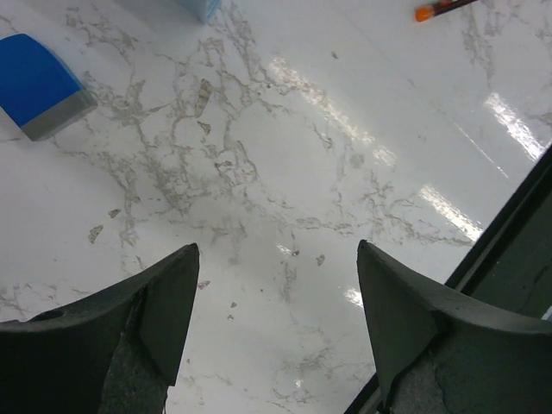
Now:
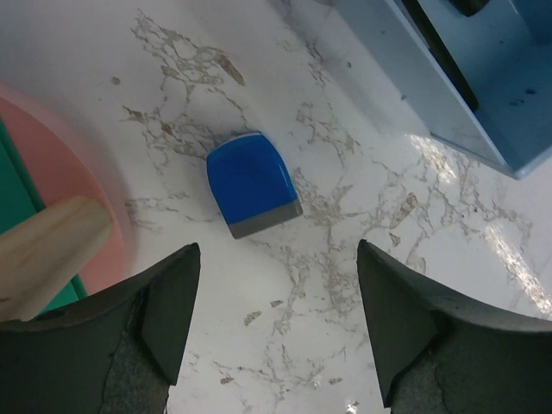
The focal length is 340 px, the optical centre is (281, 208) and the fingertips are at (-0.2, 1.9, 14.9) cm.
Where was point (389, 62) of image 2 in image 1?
out of view
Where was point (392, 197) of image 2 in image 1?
[187, 86]
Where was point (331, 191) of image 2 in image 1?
[127, 89]
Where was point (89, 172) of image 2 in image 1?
out of view
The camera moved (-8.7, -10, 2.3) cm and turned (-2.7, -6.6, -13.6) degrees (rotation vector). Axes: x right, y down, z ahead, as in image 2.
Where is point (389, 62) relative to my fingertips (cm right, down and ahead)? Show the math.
Match in image 1: out of view, so can't triangulate
Depth ≈ 17.5 cm
Right of the camera = (x − centre x) × depth / focal length = (389 − 281) × 17.5 / 340 = 5.6 cm
Down from the camera = (y − centre y) × depth / focal length = (62 − 208) × 17.5 / 340 = -7.5 cm
From the fingertips = (right, down, depth) − fingertips = (5.6, -7.5, 17.5) − (-0.2, 1.9, 14.9) = (5.8, -9.4, 2.6) cm
If I closed now, would that point be between the fingertips? no
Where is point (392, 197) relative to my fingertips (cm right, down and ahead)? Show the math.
Match in image 1: (187, 86)
Lens distortion: small
Without the rotation = (187, 86) rotated by (2.7, 6.6, 13.6) degrees = (259, 56)
Disparity in y = 56 − 197 = -141 px
Pixels from centre = 56 − 208 = -152 px
Depth = (focal length × move down − pixels from centre × move ahead) / disparity = (340 × (-10) − (-152) × 2.3) / (-141) = (-3400 − (-349.6)) / (-141) = -3050.4 / (-141) = 21.6 cm
Right of the camera = (x − centre x) × depth / focal length = (392 − 281) × 21.6 / 340 = 7.1 cm
Down from the camera = (y − centre y) × depth / focal length = (197 − 208) × 21.6 / 340 = -0.7 cm
From the fingertips = (right, down, depth) − fingertips = (7.1, -0.7, 21.6) − (-0.2, 1.9, 14.9) = (7.3, -2.6, 6.7) cm
If I closed now, would that point be between the fingertips? no
